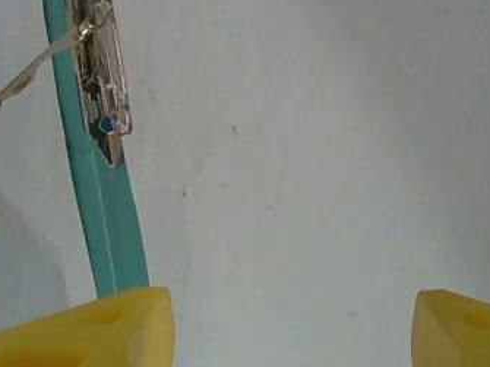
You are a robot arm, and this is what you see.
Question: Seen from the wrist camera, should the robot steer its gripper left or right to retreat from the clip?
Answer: Right

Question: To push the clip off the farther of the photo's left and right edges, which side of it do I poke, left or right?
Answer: Left

